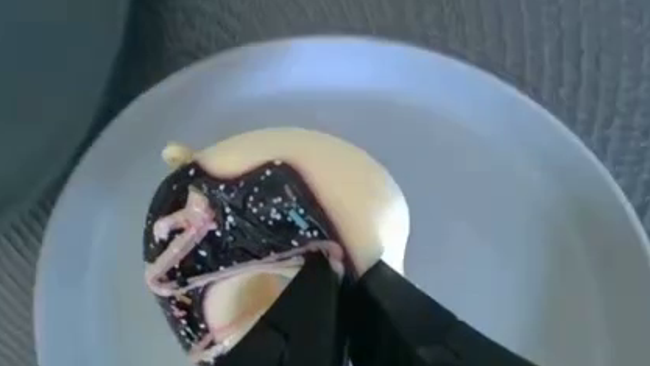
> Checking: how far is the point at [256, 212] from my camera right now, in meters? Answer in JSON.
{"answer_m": 0.107}
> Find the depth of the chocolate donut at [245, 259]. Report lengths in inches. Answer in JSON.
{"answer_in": 4.3}
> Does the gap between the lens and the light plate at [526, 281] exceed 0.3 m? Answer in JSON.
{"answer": false}
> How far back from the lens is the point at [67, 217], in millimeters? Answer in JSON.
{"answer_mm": 158}
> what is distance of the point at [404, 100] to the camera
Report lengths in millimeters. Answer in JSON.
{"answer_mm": 152}
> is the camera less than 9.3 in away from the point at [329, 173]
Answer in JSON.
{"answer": true}
